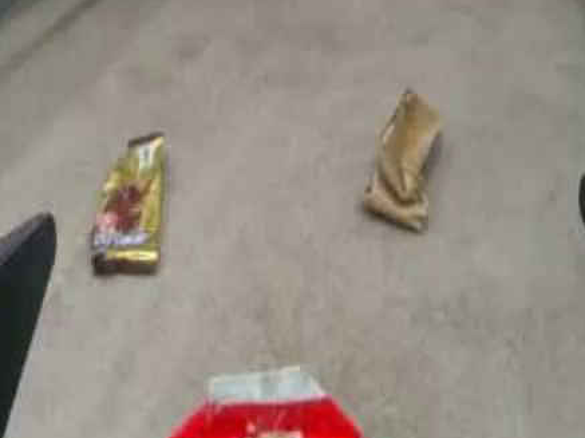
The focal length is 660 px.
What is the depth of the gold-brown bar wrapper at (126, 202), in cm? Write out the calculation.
True size ≈ 7.2 cm
Edge pixels: (99, 201), (162, 205)
Size in the image = √((162 − 99)² + (205 − 201)²) = 63 px
Distance from the camera = focal length × true size / size in the image = 660 × 7.2 / 63 = 75.4 cm
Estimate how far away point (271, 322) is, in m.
0.62
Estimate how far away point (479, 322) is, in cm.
60.4
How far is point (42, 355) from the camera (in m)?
0.61
